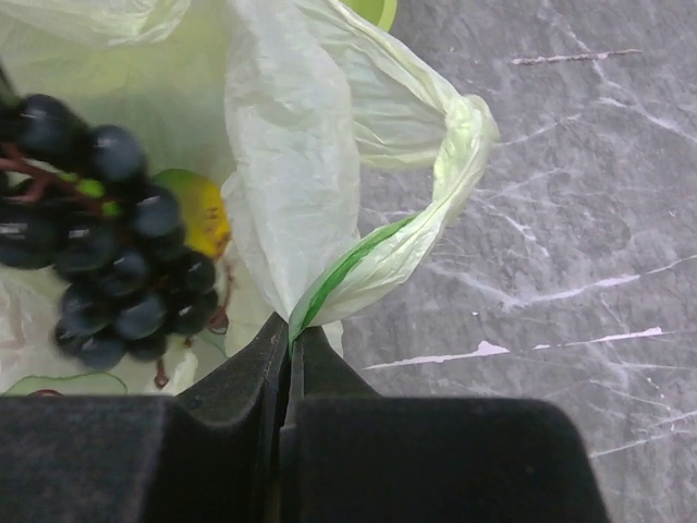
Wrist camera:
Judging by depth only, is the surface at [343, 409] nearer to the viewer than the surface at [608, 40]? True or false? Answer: True
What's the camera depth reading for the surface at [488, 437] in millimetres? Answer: ~33 millimetres
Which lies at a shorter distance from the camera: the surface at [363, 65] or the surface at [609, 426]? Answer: The surface at [363, 65]
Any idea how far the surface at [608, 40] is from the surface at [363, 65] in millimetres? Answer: ~334 millimetres
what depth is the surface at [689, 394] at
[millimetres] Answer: ~341 millimetres
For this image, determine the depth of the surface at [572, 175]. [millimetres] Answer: ~372 millimetres
